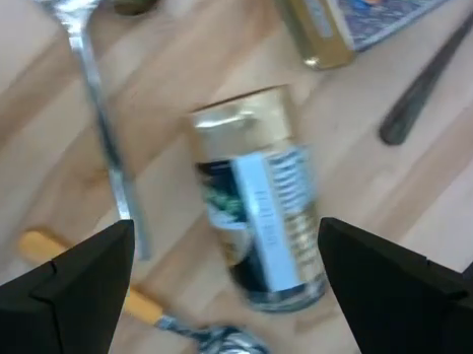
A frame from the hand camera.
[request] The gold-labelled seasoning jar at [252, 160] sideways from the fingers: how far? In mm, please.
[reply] Just about 14 mm to the right.
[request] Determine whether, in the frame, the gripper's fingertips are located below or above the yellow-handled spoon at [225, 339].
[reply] The gripper's fingertips appear above the yellow-handled spoon at [225, 339] in the frame.
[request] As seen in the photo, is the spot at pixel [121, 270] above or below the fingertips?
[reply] In the photo, the spot at pixel [121, 270] is below the fingertips.
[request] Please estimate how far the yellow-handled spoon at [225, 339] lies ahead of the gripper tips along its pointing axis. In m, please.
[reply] About 0.08 m, forward only.
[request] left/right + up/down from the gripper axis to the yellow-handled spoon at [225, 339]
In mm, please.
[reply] It's 9 mm to the right and 127 mm down.
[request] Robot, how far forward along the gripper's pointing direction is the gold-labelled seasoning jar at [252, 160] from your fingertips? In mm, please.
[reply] Close to 42 mm.
